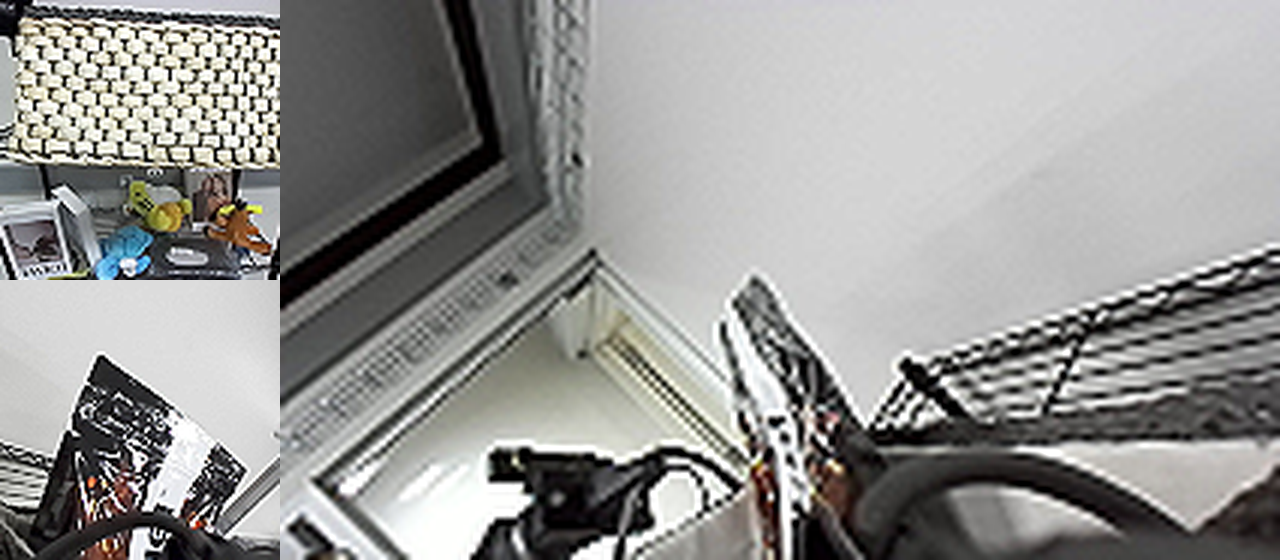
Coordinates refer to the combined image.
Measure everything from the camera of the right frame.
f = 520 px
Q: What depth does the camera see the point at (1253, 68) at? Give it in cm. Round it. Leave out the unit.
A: 37
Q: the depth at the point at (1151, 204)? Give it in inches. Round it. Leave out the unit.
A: 18
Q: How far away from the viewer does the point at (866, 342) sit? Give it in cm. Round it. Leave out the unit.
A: 96
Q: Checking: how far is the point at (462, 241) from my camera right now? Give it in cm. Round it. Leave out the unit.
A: 150
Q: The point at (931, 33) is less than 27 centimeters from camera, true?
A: No
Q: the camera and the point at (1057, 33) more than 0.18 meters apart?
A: Yes
